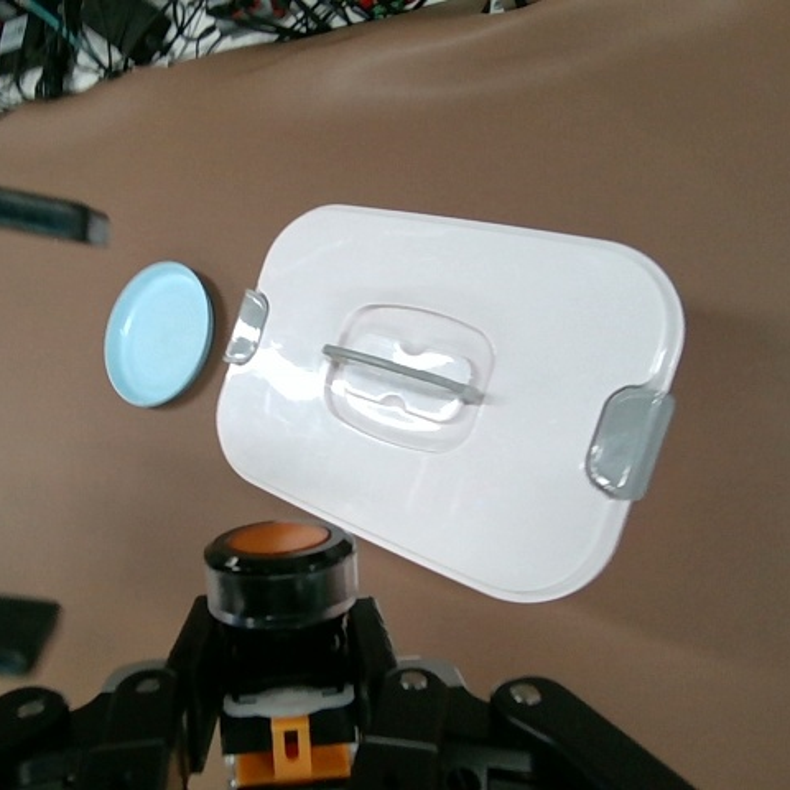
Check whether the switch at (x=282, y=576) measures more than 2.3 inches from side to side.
No

